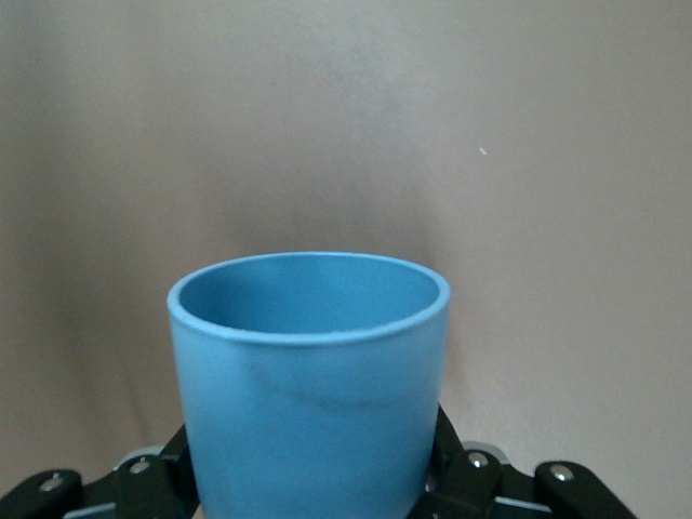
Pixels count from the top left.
Checking: how far is point [76, 330] from my camera right now? Tell me briefly.
Answer: Somewhere near 24 cm.
Taking point [571, 446] as the reference, how far behind it is point [75, 387] in depth? Tell me briefly.
Answer: Around 4 cm deeper.
Point [462, 265]: less than 50 cm from camera?
Answer: Yes.
Between point [75, 387] and point [76, 330], what's the distance? Tell me briefly.
Answer: The distance is about 3 cm.
How far does the camera sit from point [398, 103]? Tell me briefly.
Answer: Around 24 cm.
